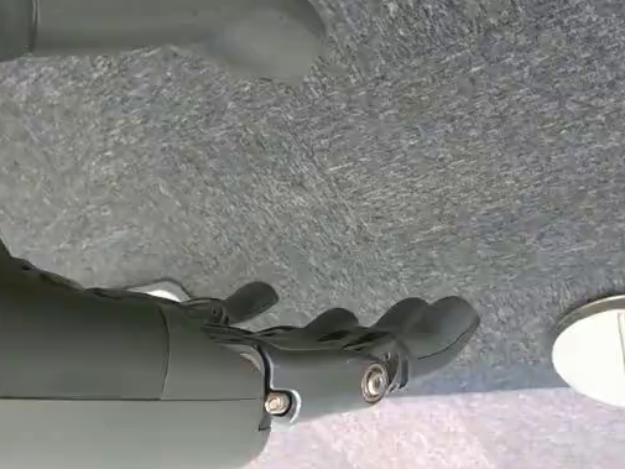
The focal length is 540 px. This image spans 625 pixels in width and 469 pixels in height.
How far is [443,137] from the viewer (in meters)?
0.72

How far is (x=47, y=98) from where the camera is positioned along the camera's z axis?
883 mm

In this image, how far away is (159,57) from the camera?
765 mm

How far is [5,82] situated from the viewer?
0.88 m

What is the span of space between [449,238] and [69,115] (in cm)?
65.6

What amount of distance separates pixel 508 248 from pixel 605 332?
8.47 inches

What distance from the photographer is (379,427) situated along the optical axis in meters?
1.32

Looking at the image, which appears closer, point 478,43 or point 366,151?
point 478,43

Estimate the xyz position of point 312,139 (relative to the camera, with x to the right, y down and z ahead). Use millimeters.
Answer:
(1, -141, 789)

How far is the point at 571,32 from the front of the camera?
0.59 m

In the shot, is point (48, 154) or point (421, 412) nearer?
point (48, 154)

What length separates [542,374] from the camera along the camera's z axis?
101.4 centimetres

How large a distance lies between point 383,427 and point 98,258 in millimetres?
778

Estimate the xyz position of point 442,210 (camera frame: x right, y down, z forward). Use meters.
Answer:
(0.199, -0.036, 0.814)

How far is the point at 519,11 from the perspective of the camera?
586 millimetres

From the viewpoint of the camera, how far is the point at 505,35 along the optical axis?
60.7 centimetres

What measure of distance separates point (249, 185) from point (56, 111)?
1.135 feet

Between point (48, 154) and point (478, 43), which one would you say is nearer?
point (478, 43)

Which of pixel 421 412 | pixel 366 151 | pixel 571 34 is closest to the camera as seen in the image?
pixel 571 34

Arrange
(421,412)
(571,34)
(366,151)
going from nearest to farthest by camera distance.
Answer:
(571,34), (366,151), (421,412)

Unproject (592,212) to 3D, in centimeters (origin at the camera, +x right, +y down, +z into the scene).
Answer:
(39.5, -3.2, 73.8)

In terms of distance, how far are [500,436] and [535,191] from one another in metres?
0.70

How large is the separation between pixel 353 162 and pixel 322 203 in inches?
4.12
